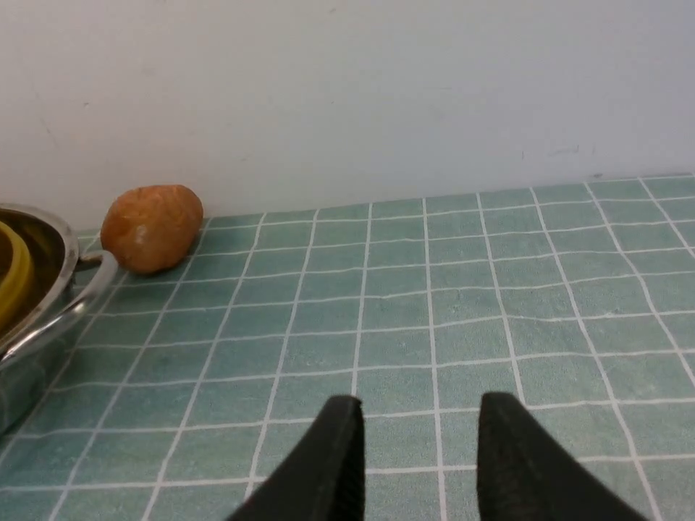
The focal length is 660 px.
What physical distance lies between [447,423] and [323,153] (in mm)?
306

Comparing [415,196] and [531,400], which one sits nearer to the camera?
[531,400]

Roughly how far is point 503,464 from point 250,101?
1.663ft

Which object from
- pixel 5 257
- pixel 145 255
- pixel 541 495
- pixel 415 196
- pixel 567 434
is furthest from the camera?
pixel 415 196

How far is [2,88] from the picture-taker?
0.572 m

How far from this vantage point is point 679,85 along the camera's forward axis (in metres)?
0.524

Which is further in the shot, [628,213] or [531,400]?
[628,213]

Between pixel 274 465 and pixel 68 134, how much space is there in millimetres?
385

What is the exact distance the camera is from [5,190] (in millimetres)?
630

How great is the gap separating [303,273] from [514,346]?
18.3 cm

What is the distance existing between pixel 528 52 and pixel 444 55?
0.067 meters

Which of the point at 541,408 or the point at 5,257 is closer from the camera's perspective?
the point at 541,408

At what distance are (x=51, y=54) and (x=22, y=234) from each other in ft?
0.557

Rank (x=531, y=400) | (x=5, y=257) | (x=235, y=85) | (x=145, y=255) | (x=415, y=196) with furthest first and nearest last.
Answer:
(x=415, y=196) → (x=235, y=85) → (x=145, y=255) → (x=5, y=257) → (x=531, y=400)

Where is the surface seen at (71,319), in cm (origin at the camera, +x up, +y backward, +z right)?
(-3.2, -36.4, -14.7)

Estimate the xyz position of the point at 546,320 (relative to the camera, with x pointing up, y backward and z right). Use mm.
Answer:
(-39, -413, 128)

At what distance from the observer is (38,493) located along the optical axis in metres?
0.352

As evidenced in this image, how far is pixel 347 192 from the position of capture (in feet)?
1.976

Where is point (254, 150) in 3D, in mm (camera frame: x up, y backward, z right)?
(97, -586, -81)

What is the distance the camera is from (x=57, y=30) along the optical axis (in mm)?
540

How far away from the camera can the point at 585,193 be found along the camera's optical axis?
0.562 m

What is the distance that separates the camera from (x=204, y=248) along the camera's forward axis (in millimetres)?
571

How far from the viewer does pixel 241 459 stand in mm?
350
